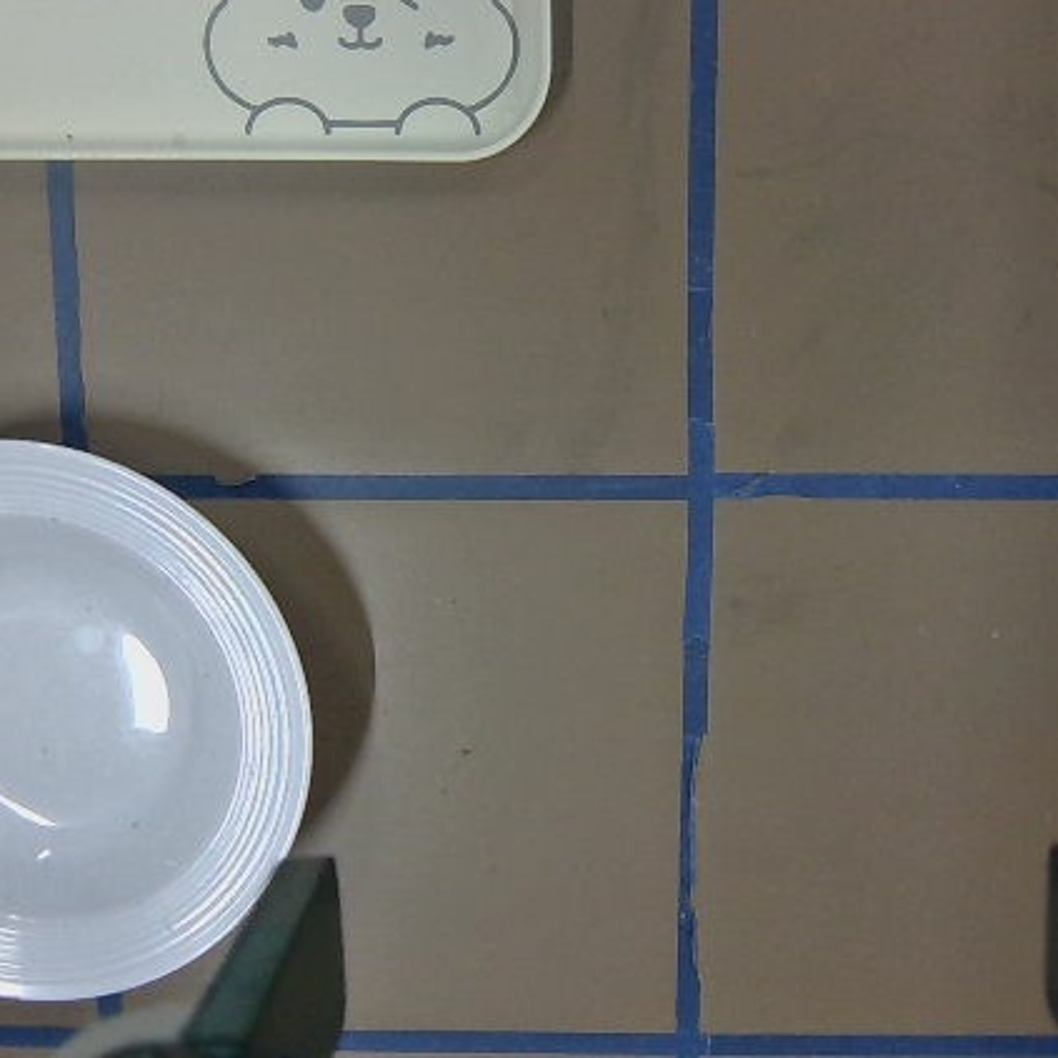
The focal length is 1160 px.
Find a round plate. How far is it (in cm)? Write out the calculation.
Position in the image: (53, 719)
Edge pixels: (52, 446), (52, 999)
Span in the image = 999 − 446 = 553 px
True span ≈ 22.2 cm
Distance from the camera = focal length × true span ÷ span in the image = 1160 × 22.2 ÷ 553 = 46.6 cm
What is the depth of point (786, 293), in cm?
44.3
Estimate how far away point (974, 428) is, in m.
0.451
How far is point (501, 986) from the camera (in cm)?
48.6
